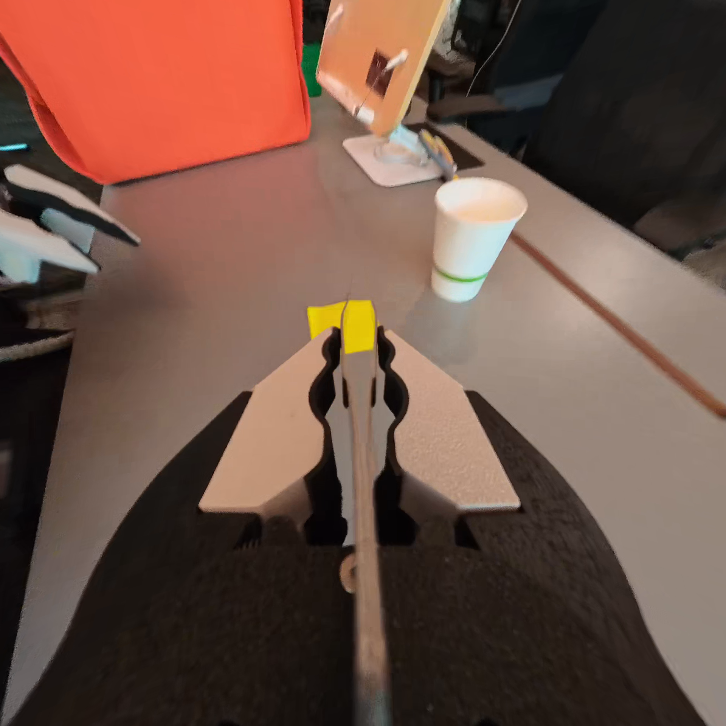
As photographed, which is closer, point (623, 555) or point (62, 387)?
point (623, 555)

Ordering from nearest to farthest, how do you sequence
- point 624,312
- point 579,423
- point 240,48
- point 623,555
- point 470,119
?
point 623,555 < point 579,423 < point 624,312 < point 240,48 < point 470,119

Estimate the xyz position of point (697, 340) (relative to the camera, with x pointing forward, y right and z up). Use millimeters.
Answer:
(341, 375, 26)

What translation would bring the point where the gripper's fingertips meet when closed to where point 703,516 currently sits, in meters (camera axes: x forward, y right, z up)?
(0.086, 0.267, -0.135)

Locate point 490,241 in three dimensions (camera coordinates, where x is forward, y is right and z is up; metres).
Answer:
(0.303, 0.127, 0.121)

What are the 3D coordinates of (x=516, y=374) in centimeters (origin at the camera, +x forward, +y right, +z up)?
(31.7, 16.0, -1.2)

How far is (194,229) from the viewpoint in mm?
472

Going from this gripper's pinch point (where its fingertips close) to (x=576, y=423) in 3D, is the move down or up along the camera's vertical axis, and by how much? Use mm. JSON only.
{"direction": "down", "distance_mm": 72}

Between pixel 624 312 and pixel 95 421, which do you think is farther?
pixel 624 312

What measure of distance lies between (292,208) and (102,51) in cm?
31.9

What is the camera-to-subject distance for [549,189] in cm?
54.1

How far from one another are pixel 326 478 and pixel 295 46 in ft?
2.487

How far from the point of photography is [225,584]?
48 millimetres

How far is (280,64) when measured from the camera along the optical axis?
0.541m

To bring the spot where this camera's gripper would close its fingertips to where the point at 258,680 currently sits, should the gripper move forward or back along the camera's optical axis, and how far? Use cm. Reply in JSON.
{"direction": "back", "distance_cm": 11.3}

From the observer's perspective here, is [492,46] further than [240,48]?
Yes

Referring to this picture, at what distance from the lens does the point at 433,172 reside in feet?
1.870

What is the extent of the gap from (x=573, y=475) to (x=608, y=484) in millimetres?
27

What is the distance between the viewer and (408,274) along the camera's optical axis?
16.18 inches

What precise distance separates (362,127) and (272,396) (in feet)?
2.748

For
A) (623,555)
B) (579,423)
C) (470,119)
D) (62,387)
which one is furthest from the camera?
(470,119)

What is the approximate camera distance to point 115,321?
362 millimetres

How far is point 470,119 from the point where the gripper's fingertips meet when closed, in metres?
0.885

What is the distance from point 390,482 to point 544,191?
22.48 inches

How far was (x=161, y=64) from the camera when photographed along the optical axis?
1.529 feet

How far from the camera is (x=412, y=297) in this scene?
1.263ft

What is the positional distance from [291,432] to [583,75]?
109.3 cm
